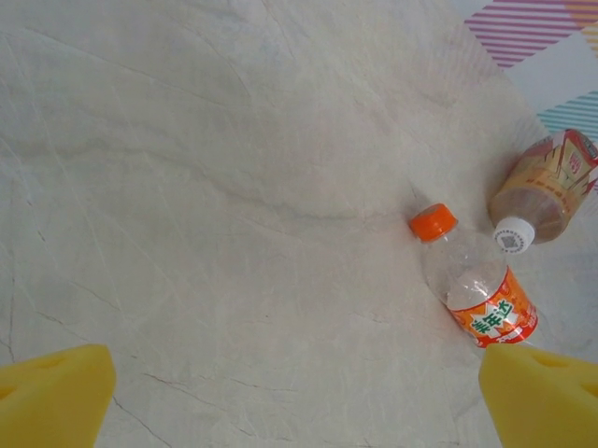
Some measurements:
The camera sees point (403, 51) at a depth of 34.0 centimeters.
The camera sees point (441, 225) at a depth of 27.2 centimeters.
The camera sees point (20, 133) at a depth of 16.2 centimeters.
